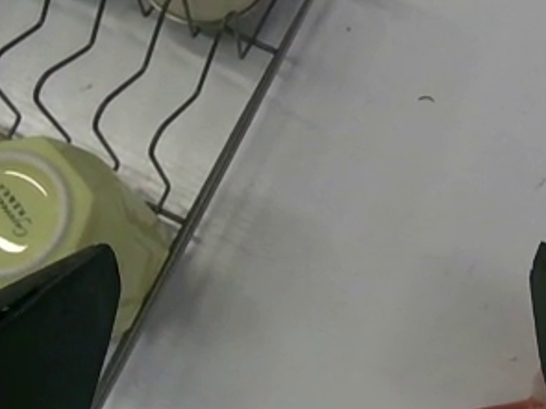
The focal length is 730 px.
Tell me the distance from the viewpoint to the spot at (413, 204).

The spot at (413, 204) has a depth from the camera of 41.1 centimeters.

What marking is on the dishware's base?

Dark printed lettering

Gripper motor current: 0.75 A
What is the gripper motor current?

0.75 A

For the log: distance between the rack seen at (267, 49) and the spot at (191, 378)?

Taking depth into account, the rack seen at (267, 49) and the spot at (191, 378) are 19.1 centimeters apart.

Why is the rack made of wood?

The rack isn't wooden; it is made of metal wire.

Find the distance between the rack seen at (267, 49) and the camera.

Looking through the camera, the rack seen at (267, 49) is about 42.8 centimeters away.

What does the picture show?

A wrist-camera view of a wire rack holding an upside-down yellow-green piece of dishware on a white surface, with dark gripper fingers at the edges.

